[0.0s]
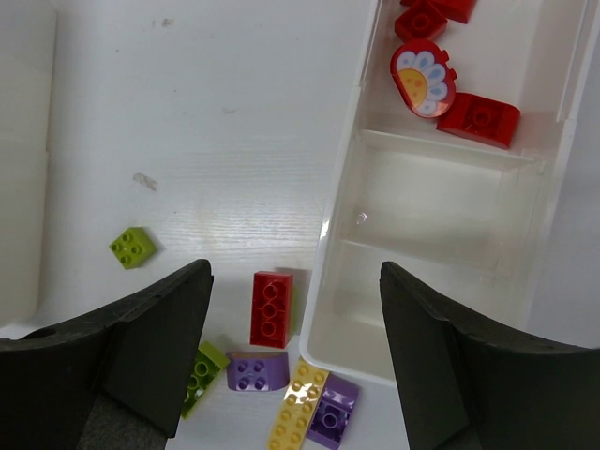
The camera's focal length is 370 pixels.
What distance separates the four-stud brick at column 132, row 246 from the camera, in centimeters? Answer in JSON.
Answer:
{"estimate_cm": 36.6}
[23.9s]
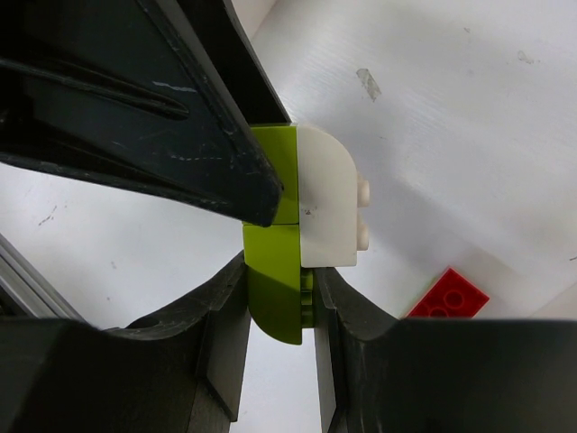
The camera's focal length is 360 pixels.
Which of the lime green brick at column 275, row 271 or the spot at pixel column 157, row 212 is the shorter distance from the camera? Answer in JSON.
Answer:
{"estimate": "lime green brick at column 275, row 271"}
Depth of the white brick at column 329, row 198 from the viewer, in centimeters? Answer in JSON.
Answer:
{"estimate_cm": 11.5}
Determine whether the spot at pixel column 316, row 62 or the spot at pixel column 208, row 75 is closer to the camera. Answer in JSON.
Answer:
{"estimate": "spot at pixel column 208, row 75"}
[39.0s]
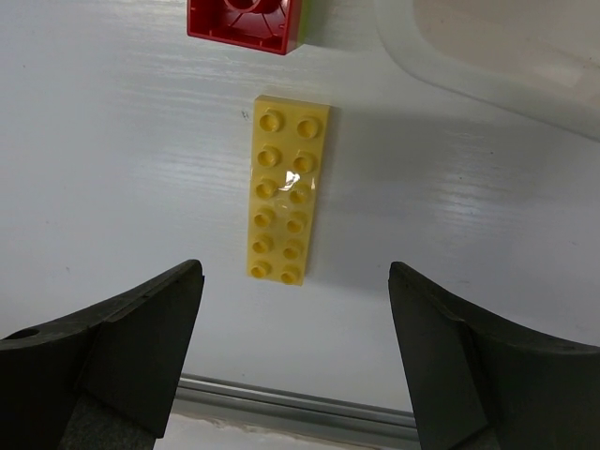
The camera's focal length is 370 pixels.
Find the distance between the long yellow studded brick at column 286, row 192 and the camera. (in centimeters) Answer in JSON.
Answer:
{"estimate_cm": 17.2}
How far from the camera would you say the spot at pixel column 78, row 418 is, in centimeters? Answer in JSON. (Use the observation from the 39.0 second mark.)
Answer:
{"estimate_cm": 7.2}
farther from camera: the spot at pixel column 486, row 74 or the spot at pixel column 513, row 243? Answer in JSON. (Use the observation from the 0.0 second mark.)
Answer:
{"estimate": "spot at pixel column 486, row 74"}
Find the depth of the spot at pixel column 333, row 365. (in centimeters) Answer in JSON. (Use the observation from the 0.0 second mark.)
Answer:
{"estimate_cm": 26.0}
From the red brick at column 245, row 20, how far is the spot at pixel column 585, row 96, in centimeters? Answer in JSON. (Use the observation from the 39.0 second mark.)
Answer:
{"estimate_cm": 13.2}
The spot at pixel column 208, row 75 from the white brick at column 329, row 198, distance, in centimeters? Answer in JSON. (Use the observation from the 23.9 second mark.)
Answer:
{"estimate_cm": 5.1}
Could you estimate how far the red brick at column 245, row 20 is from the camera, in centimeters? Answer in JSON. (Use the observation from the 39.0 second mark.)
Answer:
{"estimate_cm": 11.4}
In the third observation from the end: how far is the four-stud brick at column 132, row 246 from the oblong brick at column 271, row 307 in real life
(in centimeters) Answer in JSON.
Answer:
{"estimate_cm": 15.6}
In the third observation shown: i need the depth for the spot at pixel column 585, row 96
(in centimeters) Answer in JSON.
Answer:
{"estimate_cm": 14.2}
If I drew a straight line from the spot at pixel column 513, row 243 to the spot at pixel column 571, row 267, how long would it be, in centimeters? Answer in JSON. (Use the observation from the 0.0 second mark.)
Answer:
{"estimate_cm": 8.7}
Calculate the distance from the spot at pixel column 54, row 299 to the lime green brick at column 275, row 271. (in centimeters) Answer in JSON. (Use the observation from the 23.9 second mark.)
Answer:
{"estimate_cm": 44.1}
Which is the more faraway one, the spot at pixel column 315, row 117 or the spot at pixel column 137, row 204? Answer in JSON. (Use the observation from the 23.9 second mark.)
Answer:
{"estimate": "spot at pixel column 137, row 204"}
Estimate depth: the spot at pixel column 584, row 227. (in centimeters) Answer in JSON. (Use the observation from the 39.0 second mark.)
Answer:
{"estimate_cm": 17.0}
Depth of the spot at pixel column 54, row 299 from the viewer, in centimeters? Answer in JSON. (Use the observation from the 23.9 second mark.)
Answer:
{"estimate_cm": 43.8}
